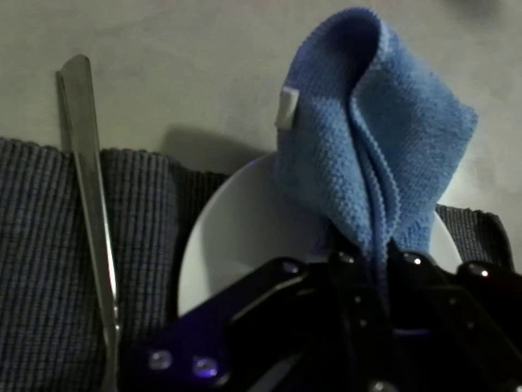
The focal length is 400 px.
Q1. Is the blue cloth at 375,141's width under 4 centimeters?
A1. no

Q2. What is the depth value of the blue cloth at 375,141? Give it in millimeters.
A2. I'd say 148 millimeters.

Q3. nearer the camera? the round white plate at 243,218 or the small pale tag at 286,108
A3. The small pale tag is closer to the camera.

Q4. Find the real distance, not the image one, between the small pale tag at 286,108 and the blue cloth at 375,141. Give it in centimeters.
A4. roughly 3.5 centimeters

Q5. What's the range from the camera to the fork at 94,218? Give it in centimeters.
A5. The fork at 94,218 sits about 15.0 centimeters away.

